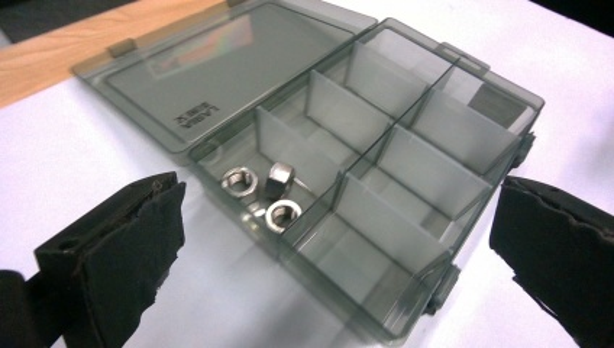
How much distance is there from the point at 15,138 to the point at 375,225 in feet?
0.75

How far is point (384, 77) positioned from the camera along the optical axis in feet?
0.73

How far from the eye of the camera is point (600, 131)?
26.4 centimetres

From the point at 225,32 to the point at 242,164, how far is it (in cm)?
13.9

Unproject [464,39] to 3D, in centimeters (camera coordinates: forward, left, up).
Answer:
(31.6, -16.1, 13.6)

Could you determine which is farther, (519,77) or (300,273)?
(519,77)

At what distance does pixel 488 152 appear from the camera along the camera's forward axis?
0.677ft

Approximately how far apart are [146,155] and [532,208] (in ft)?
0.66

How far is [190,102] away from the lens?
221 millimetres

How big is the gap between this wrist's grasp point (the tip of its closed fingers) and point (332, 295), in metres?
0.05

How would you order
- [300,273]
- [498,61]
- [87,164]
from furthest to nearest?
[498,61]
[87,164]
[300,273]

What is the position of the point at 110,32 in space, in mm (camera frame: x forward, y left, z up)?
(296, 186, 134)

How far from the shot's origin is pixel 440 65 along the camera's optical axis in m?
0.23

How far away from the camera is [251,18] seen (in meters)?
0.29

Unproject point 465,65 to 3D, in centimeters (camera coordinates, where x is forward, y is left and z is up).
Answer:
(23.2, -11.9, 8.0)

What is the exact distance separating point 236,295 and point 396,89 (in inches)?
6.69

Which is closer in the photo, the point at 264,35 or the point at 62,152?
the point at 62,152

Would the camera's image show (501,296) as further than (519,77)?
No

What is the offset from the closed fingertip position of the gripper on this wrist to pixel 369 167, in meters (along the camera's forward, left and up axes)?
(0.099, -0.033, 0.011)

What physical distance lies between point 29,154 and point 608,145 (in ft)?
1.39

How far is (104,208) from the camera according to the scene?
0.228 feet

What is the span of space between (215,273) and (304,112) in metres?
0.13

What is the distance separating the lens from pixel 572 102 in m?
0.28

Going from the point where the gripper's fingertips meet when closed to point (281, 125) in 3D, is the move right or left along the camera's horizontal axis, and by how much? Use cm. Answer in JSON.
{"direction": "left", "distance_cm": 2.4}

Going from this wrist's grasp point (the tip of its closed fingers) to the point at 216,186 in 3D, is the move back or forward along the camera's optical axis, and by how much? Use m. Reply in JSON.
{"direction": "forward", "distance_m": 0.039}

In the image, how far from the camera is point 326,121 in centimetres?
21.9

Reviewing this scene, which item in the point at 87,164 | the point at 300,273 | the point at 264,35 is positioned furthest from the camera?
the point at 264,35
